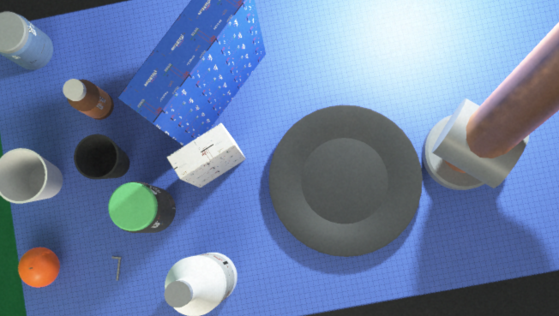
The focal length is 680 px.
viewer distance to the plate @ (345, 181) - 106 centimetres
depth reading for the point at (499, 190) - 106 centimetres
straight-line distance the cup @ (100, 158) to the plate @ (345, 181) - 39 centimetres
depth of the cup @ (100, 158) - 107 centimetres
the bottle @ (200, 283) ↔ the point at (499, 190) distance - 50 centimetres
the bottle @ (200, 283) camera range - 82 centimetres
